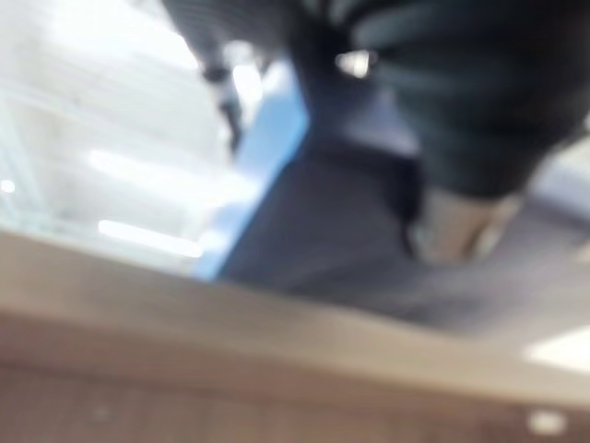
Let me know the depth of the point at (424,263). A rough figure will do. The point at (424,263) sits about 13 cm away.
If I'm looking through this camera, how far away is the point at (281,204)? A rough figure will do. The camera is 11 cm from the point at (281,204).
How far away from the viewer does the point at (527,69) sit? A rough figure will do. 5 cm or so.
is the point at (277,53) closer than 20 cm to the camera yes
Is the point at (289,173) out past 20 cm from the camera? no
